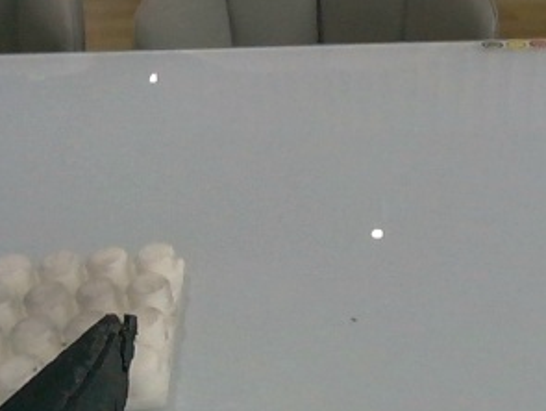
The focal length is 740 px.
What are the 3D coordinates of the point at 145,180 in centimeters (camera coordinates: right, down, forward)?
(-11.2, -2.3, 66.5)

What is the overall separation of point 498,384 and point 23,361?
11.22 inches

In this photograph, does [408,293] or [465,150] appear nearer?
[408,293]

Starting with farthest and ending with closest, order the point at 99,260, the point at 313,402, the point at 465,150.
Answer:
the point at 465,150 > the point at 99,260 > the point at 313,402

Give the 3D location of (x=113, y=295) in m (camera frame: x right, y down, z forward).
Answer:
(-0.106, 0.060, 0.515)

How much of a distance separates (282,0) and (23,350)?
0.647 metres

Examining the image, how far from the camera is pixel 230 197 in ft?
2.070

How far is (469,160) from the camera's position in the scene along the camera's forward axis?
25.85 inches

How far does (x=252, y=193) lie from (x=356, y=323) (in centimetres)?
18.5

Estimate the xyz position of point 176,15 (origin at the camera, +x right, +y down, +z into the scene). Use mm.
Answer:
(-122, -242, 938)

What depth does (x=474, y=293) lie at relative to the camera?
505mm

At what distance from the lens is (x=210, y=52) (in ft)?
2.952

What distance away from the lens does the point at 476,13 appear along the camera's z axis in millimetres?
916

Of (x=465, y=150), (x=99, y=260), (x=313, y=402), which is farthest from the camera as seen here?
(x=465, y=150)

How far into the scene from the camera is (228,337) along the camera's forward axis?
483 millimetres

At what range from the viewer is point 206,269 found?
0.543 metres

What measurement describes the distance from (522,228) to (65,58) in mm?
602

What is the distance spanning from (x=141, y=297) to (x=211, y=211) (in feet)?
0.398

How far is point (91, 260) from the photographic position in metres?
0.547

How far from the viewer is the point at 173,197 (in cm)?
63.6

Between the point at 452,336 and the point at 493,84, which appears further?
the point at 493,84

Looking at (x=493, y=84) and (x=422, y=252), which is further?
(x=493, y=84)

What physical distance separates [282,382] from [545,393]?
0.509 ft
